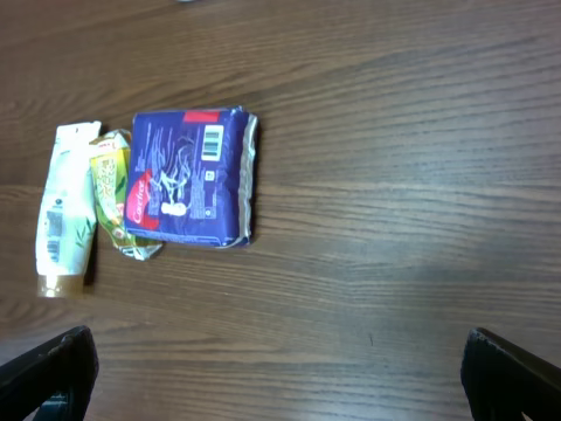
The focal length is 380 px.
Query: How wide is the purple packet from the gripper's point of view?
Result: 124 millimeters
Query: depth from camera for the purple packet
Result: 356 millimeters
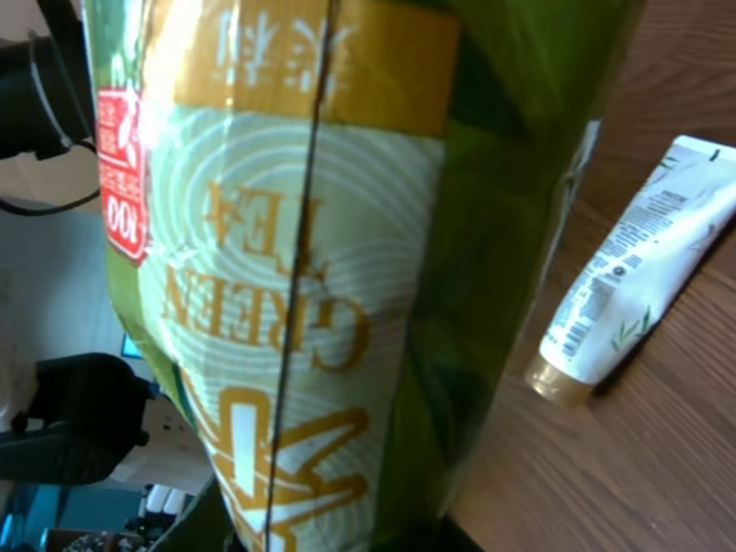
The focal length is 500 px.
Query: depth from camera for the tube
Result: 328 millimeters
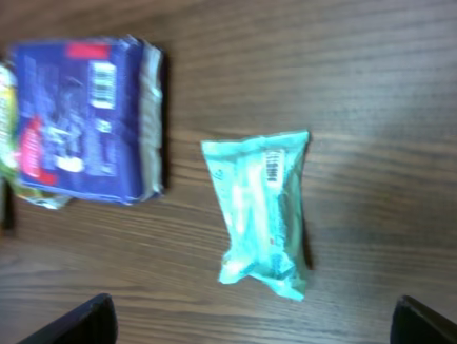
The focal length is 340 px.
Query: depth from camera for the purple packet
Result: 262 millimeters
